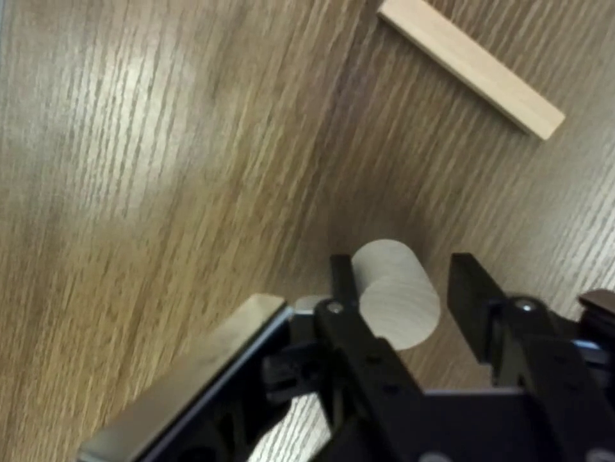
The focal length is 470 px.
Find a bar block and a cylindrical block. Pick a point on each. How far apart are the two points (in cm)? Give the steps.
Bar block: at (476, 67), depth ≈ 14.9 cm
Cylindrical block: at (400, 312), depth ≈ 16.0 cm
Gap across the image ≈ 8.3 cm
Depth gap = 16.0 − 14.9 = 1.1 cm
Distance = √(gap across the image² + depth gap²) = √(8.3² + 1.1²) = 8.4 cm
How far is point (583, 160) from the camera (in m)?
0.18
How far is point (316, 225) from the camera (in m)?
0.18
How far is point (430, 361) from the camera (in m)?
0.21
